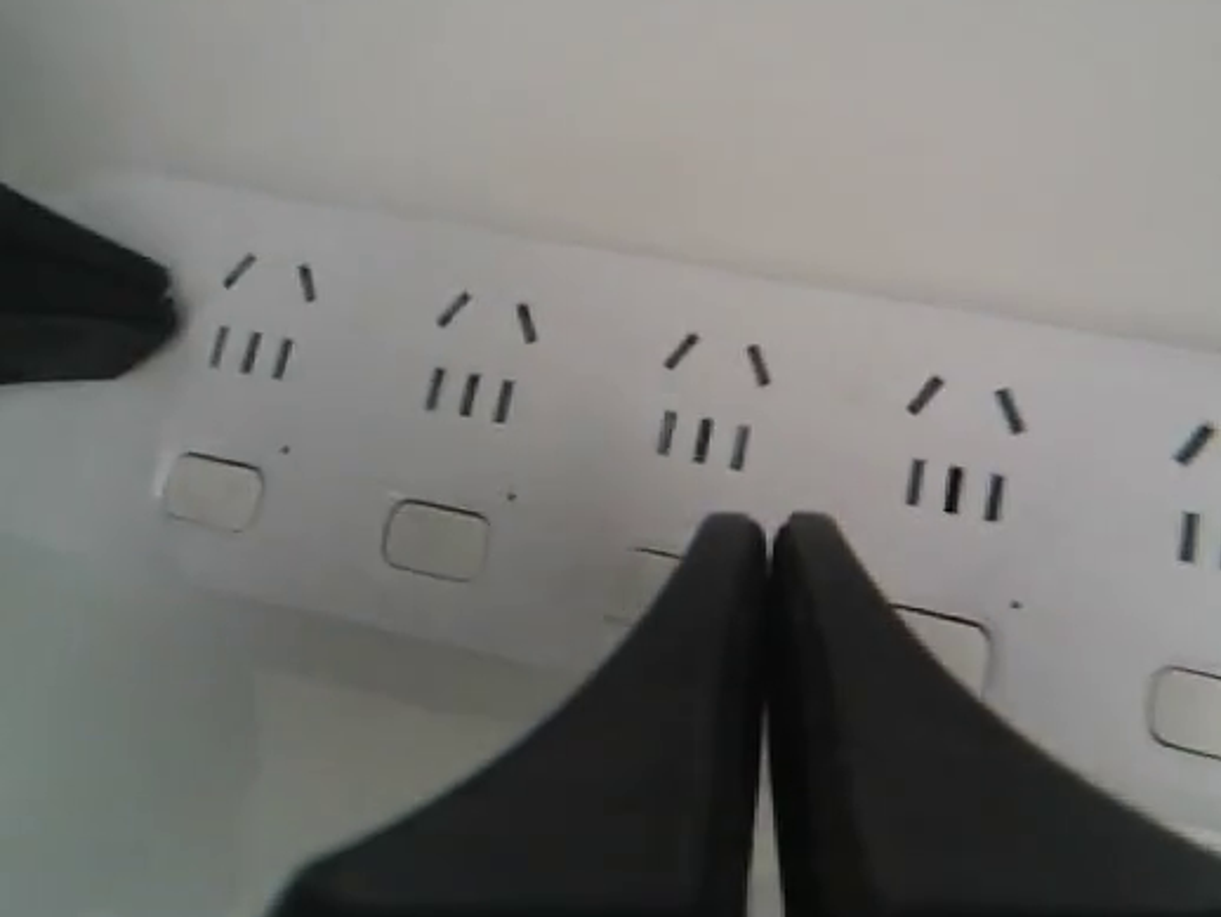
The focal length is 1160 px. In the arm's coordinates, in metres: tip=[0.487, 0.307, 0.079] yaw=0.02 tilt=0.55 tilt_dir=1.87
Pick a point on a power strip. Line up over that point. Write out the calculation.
Power strip: pixel (453, 434)
Spot straight below the gripper: (839, 600)
Error right in the picture ≈ -0.068 m
Error up in the picture ≈ 0.029 m
Picture right, in the arm's axes = (cos(yaw), sin(yaw)) = (cos(0.02), sin(0.02)) = (1.000, 0.020)
Picture up, in the arm's axes = (-sin(yaw), cos(yaw)) = (-0.020, 1.000)
Move = error right · picture right + error up · picture up = -0.068 · (1.000, 0.020) + 0.029 · (-0.020, 1.000) = (-0.069, 0.028) m
New position = tip + move = (0.487, 0.307) + (-0.069, 0.028) = (0.418, 0.335) m
Length of the move = √((-0.069)² + 0.028²) = 0.074 m
Lined up already (within 0.02 m)? 0.074 ≥ 0.02, so no
